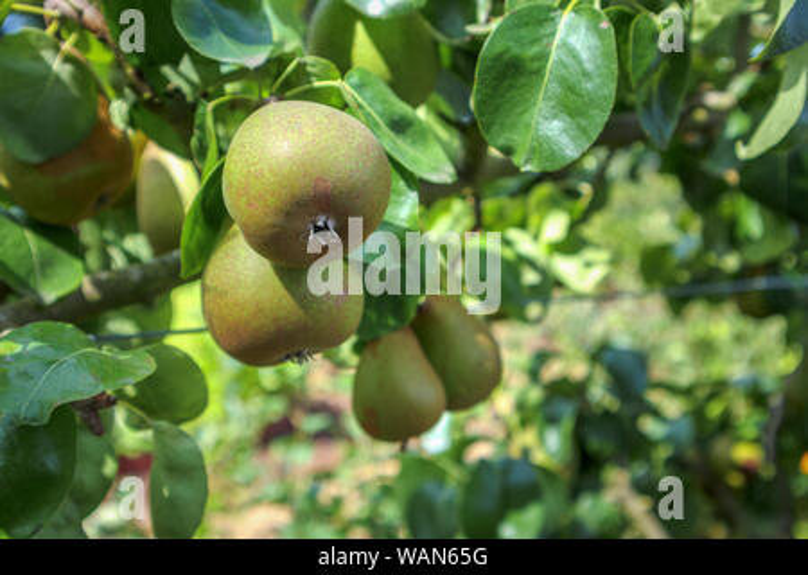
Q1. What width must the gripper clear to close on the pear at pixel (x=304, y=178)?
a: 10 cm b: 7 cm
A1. b

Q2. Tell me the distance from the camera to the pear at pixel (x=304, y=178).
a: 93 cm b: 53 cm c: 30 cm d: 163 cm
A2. b

